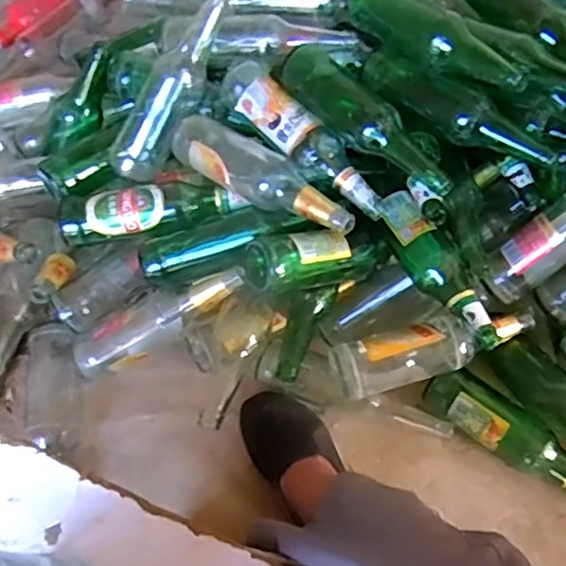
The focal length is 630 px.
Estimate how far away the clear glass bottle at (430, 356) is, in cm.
76.9
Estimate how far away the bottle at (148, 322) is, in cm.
81.4
